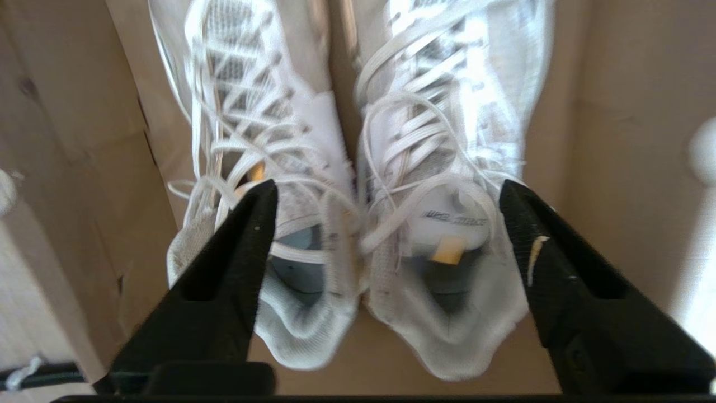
Q1. How far away from the viewer does the surface at (140, 19) sit?
A1. 22.9 centimetres

